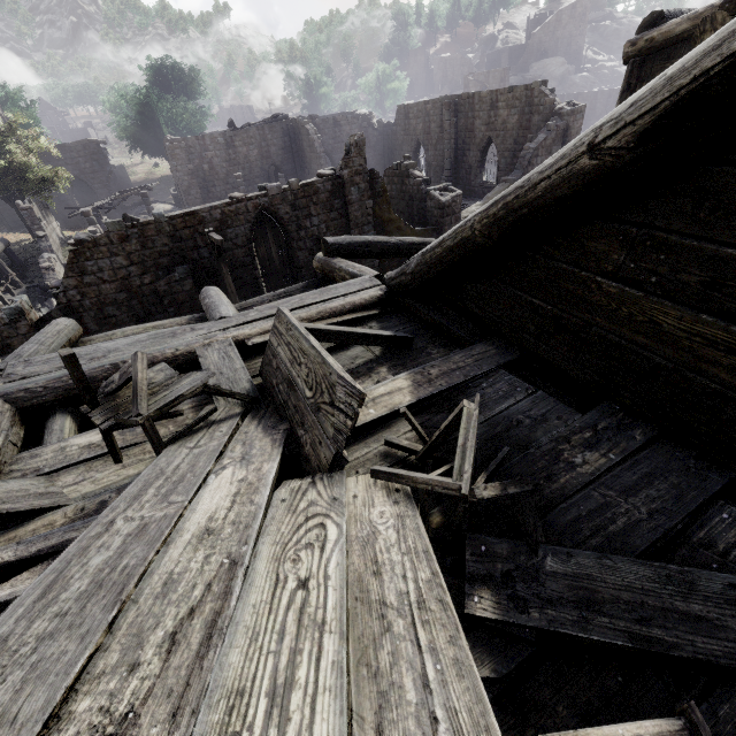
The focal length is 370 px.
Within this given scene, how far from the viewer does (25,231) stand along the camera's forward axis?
28.9 m

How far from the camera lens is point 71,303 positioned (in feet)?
43.5

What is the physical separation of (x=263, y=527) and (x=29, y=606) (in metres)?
0.77

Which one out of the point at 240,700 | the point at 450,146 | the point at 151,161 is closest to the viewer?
the point at 240,700

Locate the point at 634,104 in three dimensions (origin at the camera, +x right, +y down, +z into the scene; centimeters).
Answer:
(133, -132, 184)

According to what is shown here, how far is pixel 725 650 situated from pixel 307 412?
224 cm

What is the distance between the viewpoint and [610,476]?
217cm

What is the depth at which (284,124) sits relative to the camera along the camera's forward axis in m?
31.7

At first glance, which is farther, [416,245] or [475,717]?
[416,245]

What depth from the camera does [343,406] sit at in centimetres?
214

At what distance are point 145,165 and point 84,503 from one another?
67208 millimetres

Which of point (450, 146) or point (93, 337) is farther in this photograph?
point (450, 146)

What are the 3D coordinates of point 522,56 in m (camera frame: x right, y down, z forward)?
(33.39, -67.15, 79.44)

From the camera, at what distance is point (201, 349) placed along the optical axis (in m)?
3.97

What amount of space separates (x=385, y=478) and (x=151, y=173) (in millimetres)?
63266

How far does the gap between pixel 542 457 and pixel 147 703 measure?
7.36 feet

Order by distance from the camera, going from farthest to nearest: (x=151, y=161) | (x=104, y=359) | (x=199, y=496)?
(x=151, y=161) → (x=104, y=359) → (x=199, y=496)

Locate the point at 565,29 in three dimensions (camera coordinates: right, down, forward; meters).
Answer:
(40.43, -69.43, 75.44)

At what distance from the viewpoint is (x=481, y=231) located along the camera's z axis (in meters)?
3.00

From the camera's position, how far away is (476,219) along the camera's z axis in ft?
10.00

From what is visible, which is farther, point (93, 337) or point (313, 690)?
point (93, 337)

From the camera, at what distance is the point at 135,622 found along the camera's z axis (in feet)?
3.78

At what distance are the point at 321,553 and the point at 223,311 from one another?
397 cm
